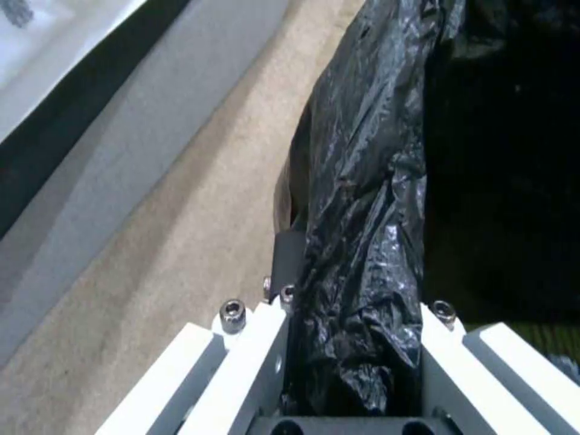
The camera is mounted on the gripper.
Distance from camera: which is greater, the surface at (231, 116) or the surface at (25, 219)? the surface at (231, 116)
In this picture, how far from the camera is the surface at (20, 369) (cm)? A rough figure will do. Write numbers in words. forty-two centimetres
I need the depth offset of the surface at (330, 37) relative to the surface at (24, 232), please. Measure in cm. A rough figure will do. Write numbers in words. thirty-six centimetres
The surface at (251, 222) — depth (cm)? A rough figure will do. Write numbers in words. fifty-two centimetres
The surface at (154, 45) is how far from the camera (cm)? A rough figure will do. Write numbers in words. forty-two centimetres
